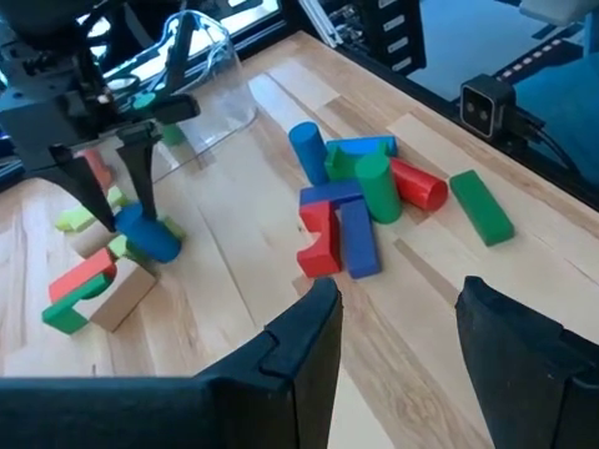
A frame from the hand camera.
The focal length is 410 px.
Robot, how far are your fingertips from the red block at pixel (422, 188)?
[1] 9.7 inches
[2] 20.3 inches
[1]
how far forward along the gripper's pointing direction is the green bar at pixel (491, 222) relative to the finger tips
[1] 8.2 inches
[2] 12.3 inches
[1]
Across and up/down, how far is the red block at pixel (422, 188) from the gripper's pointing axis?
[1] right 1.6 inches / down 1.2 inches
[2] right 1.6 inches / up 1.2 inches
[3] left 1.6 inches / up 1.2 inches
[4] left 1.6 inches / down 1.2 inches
[1]
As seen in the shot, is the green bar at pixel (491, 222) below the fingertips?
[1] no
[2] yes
[1]
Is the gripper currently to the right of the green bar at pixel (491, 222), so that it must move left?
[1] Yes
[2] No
[2]
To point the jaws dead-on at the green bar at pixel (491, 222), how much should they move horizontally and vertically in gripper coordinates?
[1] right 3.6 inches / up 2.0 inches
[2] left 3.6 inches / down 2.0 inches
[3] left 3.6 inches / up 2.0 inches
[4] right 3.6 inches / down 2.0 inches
[4]
